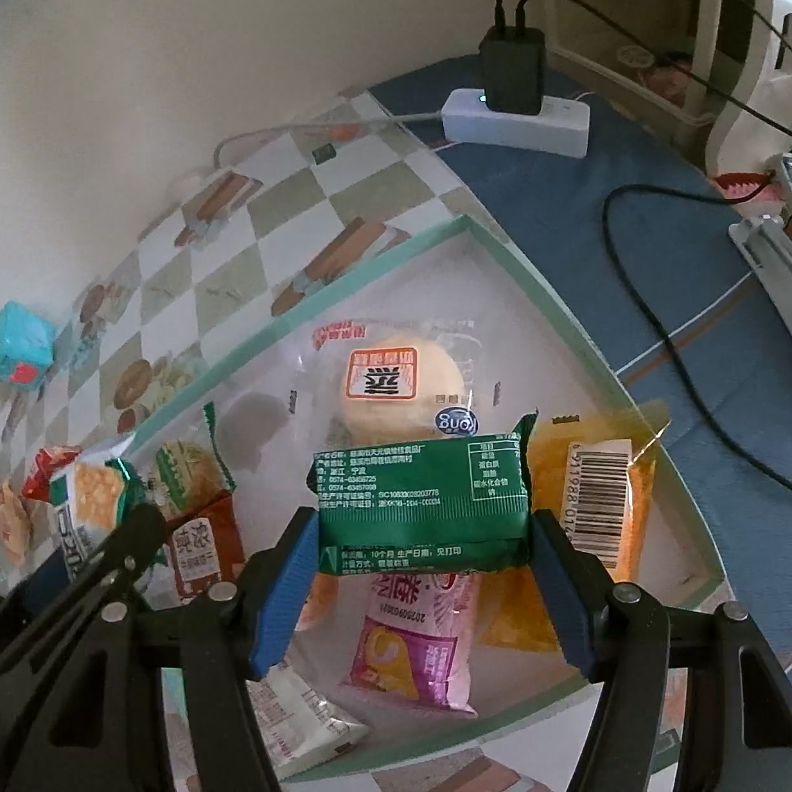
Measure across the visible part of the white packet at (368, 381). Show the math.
Physical size ≈ 8.5 cm
Edges: (296, 389), (476, 370)
Size in pixels = sqrt((476 - 296)^2 + (389 - 370)^2) = 181 px
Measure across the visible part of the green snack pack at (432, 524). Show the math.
Physical size ≈ 4.0 cm
Edges: (421, 441), (439, 571)
Size in pixels = sqrt((439 - 421)^2 + (571 - 441)^2) = 131 px
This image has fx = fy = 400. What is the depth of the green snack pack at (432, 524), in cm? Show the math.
Distance from the camera = focal length * physical size / size in pixels = 400 * 4.0 / 131 = 12.2 cm
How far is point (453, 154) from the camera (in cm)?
26.3
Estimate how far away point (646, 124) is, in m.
0.242
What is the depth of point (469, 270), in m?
0.217
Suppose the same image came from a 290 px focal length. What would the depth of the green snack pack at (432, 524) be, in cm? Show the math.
Distance from the camera = focal length * physical size / size in pixels = 290 * 4.0 / 131 = 8.9 cm
